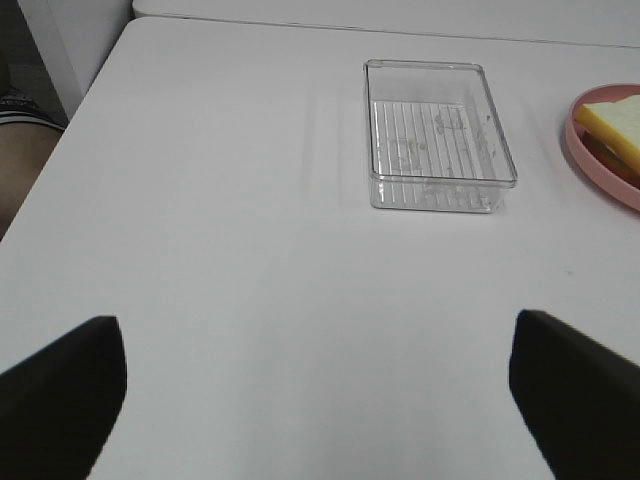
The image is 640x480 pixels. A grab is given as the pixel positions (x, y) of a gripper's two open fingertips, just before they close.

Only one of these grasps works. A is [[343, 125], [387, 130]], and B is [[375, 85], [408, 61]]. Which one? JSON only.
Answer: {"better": "A", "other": "off_balance"}

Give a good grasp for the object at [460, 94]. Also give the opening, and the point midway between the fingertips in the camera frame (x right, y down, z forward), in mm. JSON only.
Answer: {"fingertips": [[352, 134], [378, 132]], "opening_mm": 28, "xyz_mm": [51, -91, 531]}

